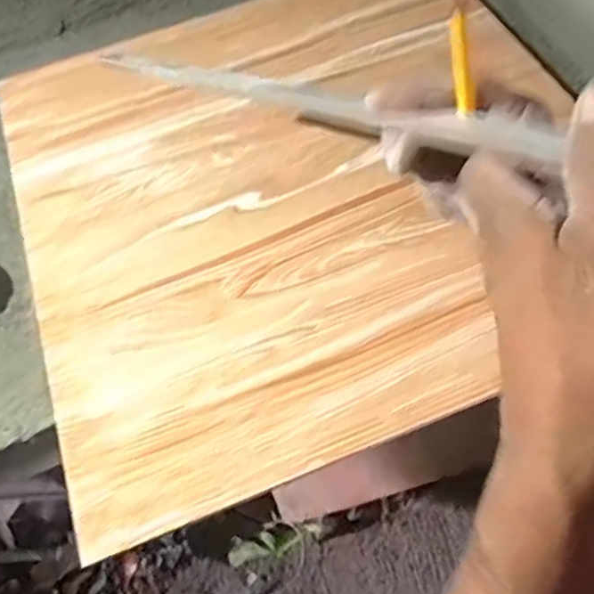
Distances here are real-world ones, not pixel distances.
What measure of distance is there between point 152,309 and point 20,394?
0.465ft

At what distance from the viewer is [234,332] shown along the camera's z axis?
602mm

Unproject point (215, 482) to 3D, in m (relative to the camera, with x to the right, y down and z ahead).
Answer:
(-0.066, 0.149, 0.526)

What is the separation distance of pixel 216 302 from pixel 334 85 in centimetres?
31.9

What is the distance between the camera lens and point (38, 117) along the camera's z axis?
800 mm

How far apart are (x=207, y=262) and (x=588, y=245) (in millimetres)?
465

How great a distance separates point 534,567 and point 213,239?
484 millimetres

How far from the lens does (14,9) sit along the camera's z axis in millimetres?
810

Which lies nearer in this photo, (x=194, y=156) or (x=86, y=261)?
(x=86, y=261)

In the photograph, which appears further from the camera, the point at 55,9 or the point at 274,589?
the point at 274,589

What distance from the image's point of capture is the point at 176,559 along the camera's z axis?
4.575 feet

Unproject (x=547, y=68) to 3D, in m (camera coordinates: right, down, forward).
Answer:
(0.295, -0.270, 0.742)

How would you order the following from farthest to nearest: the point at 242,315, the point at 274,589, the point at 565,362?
the point at 274,589, the point at 242,315, the point at 565,362

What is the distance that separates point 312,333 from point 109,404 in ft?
0.63

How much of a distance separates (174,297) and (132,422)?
0.412 ft

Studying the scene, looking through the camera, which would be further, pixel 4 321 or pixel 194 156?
pixel 194 156

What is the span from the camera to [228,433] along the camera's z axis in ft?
1.79

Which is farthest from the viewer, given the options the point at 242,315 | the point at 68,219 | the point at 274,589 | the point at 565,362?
the point at 274,589

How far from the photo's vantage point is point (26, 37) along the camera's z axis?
842mm

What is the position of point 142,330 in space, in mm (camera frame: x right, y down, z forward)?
(-147, 32, 609)

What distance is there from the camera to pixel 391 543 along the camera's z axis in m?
1.37

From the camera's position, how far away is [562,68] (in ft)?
2.44

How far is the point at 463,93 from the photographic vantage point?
12.37 inches
